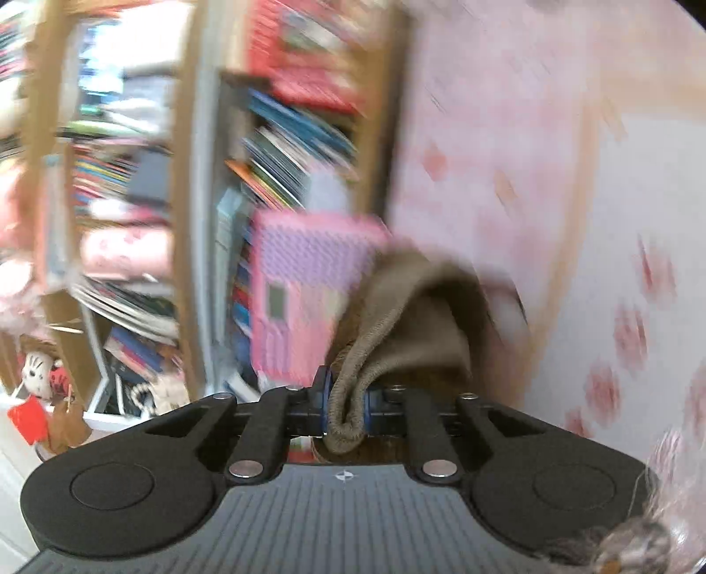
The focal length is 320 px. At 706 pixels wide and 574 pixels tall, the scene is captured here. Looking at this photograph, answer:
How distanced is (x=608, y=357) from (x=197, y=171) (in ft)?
1.982

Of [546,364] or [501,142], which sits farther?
[501,142]

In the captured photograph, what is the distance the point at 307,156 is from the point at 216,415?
0.507 meters

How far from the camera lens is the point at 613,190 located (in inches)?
5.49

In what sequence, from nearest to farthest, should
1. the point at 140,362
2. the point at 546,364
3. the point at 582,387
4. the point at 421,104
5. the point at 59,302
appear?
the point at 582,387 < the point at 546,364 < the point at 421,104 < the point at 59,302 < the point at 140,362

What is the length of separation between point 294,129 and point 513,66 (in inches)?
14.69

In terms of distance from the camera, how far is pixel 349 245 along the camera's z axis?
0.502m

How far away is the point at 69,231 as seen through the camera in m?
0.414

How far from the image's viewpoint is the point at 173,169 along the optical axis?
407 mm

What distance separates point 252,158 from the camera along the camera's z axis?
1.657 feet

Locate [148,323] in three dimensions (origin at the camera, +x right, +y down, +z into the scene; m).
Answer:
(-0.319, 0.048, 0.480)

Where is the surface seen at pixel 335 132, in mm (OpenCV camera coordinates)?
(-10, -272, 507)

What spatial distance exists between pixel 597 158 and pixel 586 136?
0.018m

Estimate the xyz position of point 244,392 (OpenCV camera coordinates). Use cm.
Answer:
(-18.9, 19.1, 60.6)

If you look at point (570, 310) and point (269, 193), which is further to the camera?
point (269, 193)

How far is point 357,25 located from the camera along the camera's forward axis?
40.2 cm

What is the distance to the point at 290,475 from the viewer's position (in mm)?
55

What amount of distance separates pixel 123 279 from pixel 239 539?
21.51 inches

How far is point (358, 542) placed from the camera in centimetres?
3.9

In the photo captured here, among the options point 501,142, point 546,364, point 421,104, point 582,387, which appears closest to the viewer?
point 582,387

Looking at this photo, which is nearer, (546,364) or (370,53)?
(546,364)

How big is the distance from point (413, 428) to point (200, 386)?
66.7cm

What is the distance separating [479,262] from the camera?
0.281 meters
